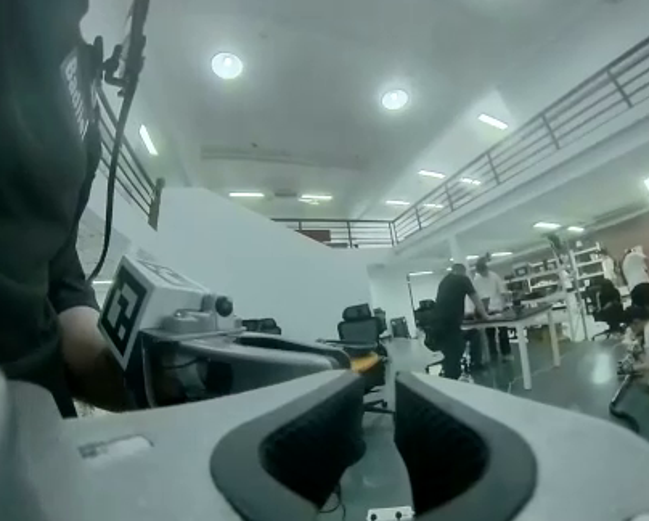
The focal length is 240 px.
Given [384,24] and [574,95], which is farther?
[384,24]

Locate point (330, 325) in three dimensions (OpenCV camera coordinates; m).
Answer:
(0.081, 1.174, 4.352)

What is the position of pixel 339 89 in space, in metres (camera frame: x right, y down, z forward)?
(0.172, -3.515, 4.372)

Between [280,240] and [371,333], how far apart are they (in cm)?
262.7

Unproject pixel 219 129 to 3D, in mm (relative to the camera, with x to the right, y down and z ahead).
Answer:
(-2641, -3066, 5388)

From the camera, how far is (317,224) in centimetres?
689.5

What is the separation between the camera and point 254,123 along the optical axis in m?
5.27

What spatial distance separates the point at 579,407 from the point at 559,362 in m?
1.09

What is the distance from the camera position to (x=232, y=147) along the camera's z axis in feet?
19.85

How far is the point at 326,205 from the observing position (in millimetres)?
9266

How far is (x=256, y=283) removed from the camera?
4.08 m

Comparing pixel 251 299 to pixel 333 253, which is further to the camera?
pixel 333 253

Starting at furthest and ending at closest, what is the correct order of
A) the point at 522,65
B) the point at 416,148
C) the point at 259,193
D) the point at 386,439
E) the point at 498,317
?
the point at 259,193, the point at 416,148, the point at 522,65, the point at 498,317, the point at 386,439

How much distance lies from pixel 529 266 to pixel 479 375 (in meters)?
2.06

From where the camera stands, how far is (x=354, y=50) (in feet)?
11.47

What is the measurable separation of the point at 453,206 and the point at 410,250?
1.64 m

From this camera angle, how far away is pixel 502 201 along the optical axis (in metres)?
3.32

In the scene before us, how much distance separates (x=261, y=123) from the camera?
5.28m

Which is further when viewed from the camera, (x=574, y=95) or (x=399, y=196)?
(x=399, y=196)

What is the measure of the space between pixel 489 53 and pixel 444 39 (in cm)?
96.5

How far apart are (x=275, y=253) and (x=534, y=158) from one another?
4.71 m

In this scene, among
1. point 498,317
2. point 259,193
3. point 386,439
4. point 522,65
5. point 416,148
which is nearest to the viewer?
point 386,439

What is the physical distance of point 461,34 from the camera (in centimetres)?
275.7
